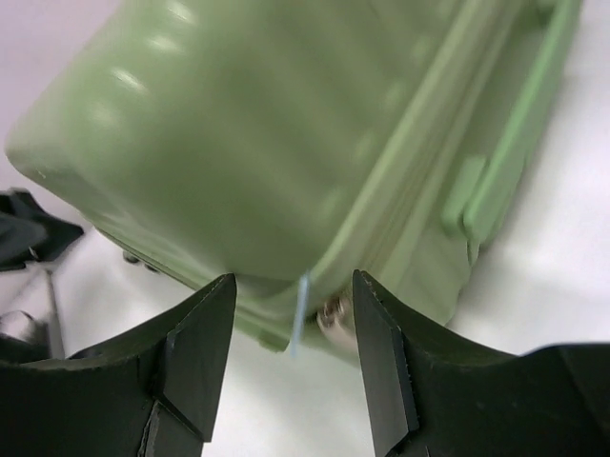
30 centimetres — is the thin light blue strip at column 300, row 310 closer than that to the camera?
yes
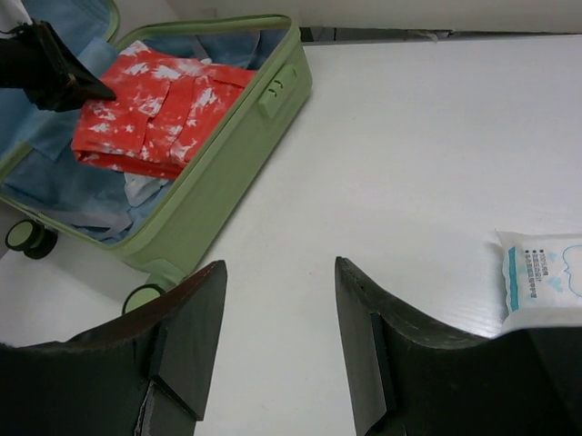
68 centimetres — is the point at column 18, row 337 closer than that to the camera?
yes
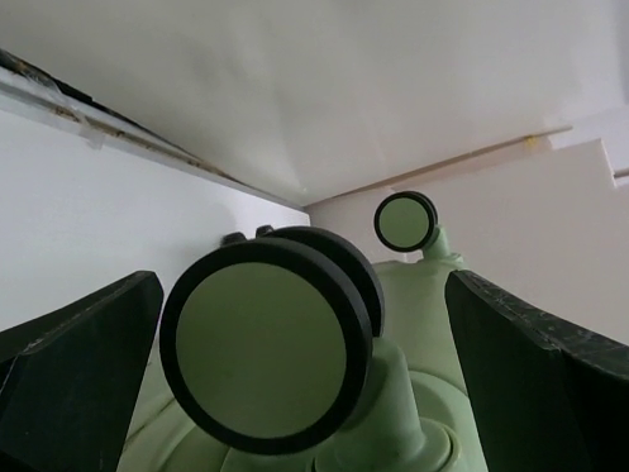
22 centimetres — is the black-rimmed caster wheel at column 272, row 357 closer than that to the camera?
yes
